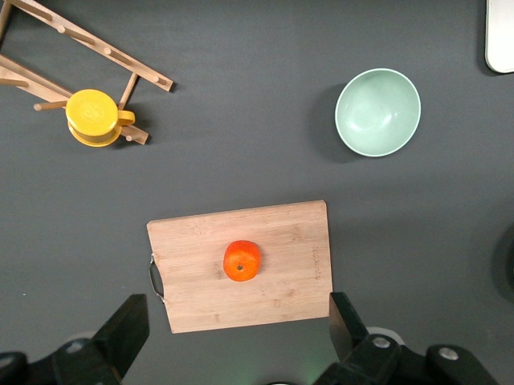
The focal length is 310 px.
In camera coordinates, the orange near (x=242, y=260) has a depth of 53 centimetres.
